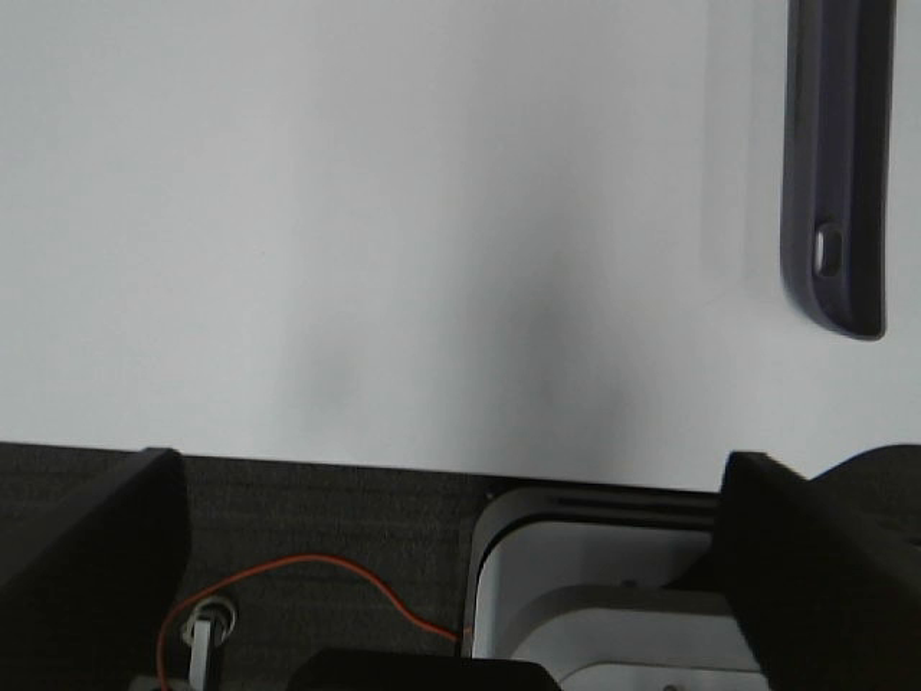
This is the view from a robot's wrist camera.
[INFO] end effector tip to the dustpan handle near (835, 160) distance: 203 mm
